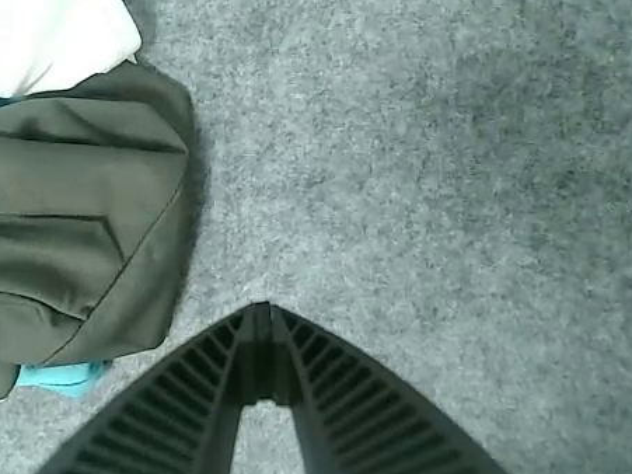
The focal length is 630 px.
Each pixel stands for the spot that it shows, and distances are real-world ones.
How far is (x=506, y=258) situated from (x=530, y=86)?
64mm

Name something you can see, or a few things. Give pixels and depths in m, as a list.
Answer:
- dark shirt (20, 227): 0.211 m

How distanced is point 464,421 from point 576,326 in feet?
0.178

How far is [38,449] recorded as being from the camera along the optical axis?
0.853ft

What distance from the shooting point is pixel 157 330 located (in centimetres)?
23.9

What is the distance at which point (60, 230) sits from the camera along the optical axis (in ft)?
0.708

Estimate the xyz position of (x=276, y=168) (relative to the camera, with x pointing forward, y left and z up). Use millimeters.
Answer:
(242, 15, 26)

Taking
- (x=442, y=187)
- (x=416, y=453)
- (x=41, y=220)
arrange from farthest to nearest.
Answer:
(x=442, y=187)
(x=41, y=220)
(x=416, y=453)

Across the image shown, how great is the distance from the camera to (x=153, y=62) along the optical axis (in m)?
0.244

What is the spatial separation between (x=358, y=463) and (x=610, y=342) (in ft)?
0.583

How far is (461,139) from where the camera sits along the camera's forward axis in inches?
9.25

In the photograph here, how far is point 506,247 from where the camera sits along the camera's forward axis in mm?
236

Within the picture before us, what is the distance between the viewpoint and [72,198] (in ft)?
0.708

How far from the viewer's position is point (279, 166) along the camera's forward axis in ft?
0.794

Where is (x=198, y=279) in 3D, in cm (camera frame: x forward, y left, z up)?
(24.8, 4.6, -1.7)

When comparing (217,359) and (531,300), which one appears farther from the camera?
(531,300)

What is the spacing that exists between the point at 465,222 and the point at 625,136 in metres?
0.064

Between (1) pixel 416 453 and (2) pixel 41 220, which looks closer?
(1) pixel 416 453
